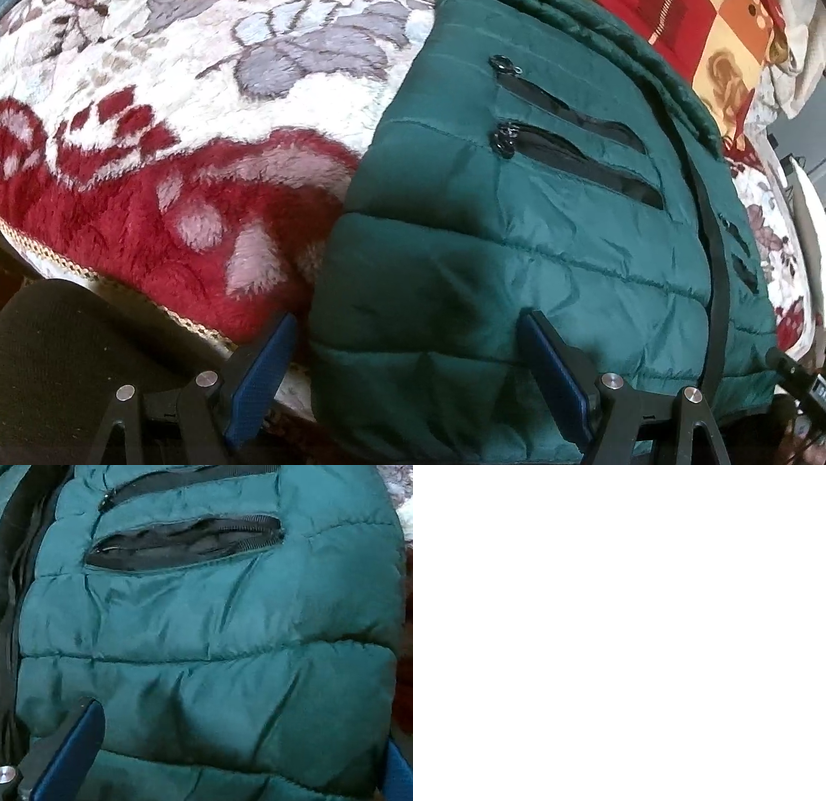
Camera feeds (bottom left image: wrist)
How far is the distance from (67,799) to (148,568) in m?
0.110

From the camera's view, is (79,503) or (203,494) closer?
(203,494)

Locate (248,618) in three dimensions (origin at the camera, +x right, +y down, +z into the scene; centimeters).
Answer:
(1.5, -0.5, 12.6)

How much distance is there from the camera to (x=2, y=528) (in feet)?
0.762

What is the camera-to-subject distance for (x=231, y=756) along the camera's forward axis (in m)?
0.111

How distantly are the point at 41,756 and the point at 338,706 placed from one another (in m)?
0.083

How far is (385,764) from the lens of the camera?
0.087m

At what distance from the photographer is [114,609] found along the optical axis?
16.2 cm

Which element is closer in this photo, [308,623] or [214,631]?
[308,623]

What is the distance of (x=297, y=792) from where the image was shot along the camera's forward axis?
0.094 meters

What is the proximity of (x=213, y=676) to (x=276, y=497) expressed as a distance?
0.270 ft

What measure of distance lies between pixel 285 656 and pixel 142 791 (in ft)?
0.261

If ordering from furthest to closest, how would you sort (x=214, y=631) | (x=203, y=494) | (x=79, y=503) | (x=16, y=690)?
(x=79, y=503)
(x=16, y=690)
(x=203, y=494)
(x=214, y=631)

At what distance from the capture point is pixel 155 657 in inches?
5.70

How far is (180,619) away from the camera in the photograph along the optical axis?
14.1 cm

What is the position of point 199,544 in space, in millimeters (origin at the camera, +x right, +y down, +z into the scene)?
(-3, -39, 152)

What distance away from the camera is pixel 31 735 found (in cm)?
18.4

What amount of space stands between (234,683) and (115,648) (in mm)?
65

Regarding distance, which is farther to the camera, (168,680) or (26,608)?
(26,608)

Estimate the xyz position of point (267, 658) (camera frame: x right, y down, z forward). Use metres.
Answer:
(0.020, 0.009, 0.116)

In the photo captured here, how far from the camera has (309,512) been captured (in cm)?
13.0

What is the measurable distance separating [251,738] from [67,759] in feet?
0.187

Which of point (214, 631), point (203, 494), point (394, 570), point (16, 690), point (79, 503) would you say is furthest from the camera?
point (79, 503)
